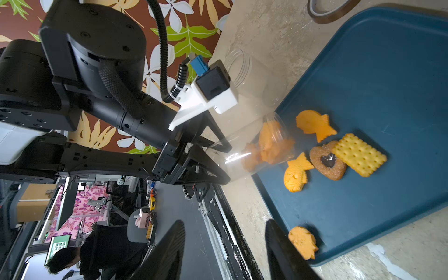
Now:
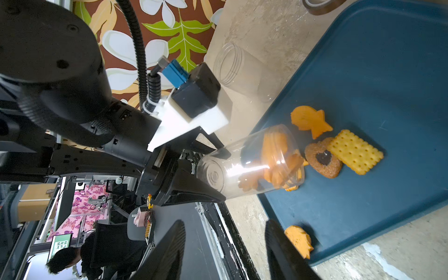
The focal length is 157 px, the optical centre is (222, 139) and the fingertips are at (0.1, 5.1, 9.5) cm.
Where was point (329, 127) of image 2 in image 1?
[334, 131]
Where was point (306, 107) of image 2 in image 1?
[311, 111]
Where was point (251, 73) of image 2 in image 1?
[257, 78]
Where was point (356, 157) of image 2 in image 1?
[360, 160]
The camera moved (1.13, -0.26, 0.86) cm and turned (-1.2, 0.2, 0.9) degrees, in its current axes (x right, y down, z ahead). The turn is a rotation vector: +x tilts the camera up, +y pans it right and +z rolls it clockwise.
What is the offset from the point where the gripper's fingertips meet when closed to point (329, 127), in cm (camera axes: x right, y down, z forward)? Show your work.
In image 1: (334, 131)
Lens distortion: small
Corrected for the turn = (334, 131) rotated by (1.2, -0.2, -0.9) degrees = (333, 126)
Disparity in x = 333 - 329 = 4 px, too small to triangulate
Depth by eye: about 21.9 cm
Right of the camera: about 14.8 cm
Down from the camera: about -1.5 cm
Offset = (right, down, depth) - fingertips = (14.8, -1.5, 21.9) - (0.1, 5.1, 9.5) = (14.7, -6.6, 12.4) cm
Would closing now pinch that exact spot? no
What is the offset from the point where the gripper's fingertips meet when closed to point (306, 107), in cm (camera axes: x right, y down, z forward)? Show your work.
In image 1: (311, 111)
Lens distortion: small
Corrected for the turn = (311, 111) rotated by (1.2, -0.2, -0.9) degrees = (310, 106)
Disparity in x = 310 - 306 = 4 px, too small to triangulate
Depth by eye: about 24.0 cm
Right of the camera: about 12.8 cm
Down from the camera: about -4.6 cm
Offset = (right, down, depth) - fingertips = (12.8, -4.6, 24.0) - (0.1, 5.1, 9.5) = (12.7, -9.7, 14.5) cm
Would closing now pinch that exact spot? no
